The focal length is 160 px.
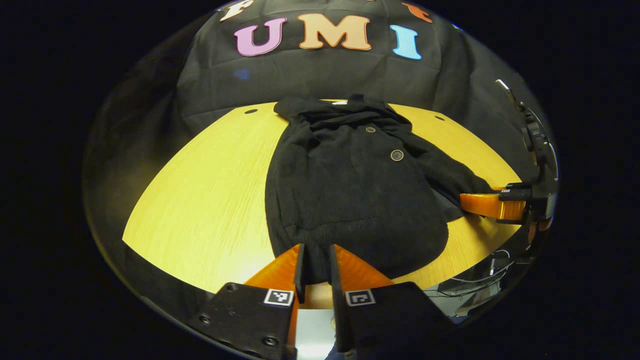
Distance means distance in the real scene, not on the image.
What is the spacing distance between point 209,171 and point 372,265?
29.0 centimetres

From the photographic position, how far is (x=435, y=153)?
0.200 metres

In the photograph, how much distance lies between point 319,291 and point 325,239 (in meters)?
0.055

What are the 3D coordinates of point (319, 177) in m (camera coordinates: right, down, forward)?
(0.000, -0.006, 0.198)

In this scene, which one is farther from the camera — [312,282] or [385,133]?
[385,133]

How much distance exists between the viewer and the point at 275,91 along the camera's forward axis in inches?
25.18

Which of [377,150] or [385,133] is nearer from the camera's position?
[377,150]

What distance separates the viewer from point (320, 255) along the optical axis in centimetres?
12.6

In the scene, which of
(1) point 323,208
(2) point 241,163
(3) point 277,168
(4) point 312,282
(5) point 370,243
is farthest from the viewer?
(2) point 241,163

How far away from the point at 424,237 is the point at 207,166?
35.5 centimetres

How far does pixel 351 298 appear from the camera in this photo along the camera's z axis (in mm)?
57

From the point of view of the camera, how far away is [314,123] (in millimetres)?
301

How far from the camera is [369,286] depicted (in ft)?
0.231

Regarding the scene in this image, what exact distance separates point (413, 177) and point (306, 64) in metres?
0.739

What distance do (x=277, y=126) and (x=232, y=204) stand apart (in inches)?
10.29

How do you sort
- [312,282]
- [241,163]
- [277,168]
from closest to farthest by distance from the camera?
[312,282]
[277,168]
[241,163]

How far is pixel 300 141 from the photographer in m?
0.244

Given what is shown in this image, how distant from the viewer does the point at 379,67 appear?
1.735ft

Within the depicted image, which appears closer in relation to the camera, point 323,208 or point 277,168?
point 323,208

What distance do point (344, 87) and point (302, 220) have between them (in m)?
0.750

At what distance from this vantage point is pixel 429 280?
9.6 cm

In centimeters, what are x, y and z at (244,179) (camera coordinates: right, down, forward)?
(-11.0, -0.4, 21.4)

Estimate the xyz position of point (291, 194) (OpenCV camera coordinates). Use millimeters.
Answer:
(-32, 16, 175)
